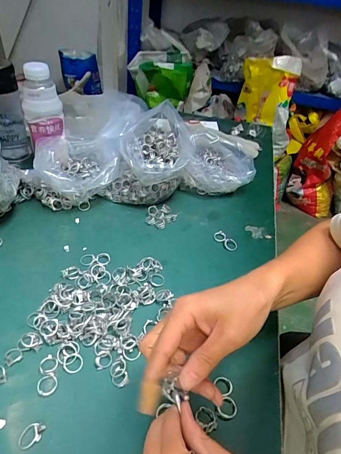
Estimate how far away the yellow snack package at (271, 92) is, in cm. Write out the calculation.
Edges: (281, 56), (268, 126)
Physical size ≈ 35.4 cm
Apparent size = √((281 − 268)² + (126 − 56)²) = 71 px
Focal length ≈ 320 px
Distance = focal length × physical size / apparent size = 320 × 35.4 / 71 = 159.5 cm
